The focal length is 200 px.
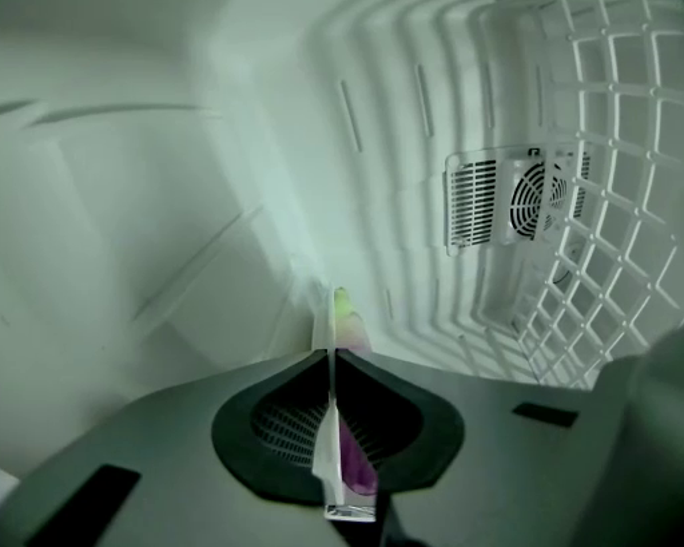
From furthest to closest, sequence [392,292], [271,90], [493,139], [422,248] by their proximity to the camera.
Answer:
1. [392,292]
2. [422,248]
3. [493,139]
4. [271,90]

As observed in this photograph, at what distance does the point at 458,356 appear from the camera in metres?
0.244

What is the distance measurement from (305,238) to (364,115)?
119mm

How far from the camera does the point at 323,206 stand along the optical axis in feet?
0.563

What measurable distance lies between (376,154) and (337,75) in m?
0.068

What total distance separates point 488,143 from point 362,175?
11.6 centimetres

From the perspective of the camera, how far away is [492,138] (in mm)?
129

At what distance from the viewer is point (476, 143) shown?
13.4 cm

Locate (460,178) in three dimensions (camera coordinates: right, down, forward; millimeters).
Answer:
(107, -82, 155)

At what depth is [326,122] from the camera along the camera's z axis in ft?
0.419

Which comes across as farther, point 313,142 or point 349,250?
point 349,250

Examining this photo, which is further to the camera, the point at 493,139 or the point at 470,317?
the point at 470,317

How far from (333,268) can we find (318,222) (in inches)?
2.15

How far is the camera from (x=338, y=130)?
132 mm

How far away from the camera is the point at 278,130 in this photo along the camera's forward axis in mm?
128

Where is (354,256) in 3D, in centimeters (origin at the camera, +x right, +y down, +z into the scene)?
(1.3, -1.8, 20.6)

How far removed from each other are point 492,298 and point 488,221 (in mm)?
126

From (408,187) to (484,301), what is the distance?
20.0 centimetres

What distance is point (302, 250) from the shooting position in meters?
0.196

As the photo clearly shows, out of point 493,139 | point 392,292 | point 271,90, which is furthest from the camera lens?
point 392,292

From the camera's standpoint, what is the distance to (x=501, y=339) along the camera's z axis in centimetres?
23.8

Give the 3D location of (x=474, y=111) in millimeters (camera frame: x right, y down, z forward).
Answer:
(111, -126, 117)

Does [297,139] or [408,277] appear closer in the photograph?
[297,139]
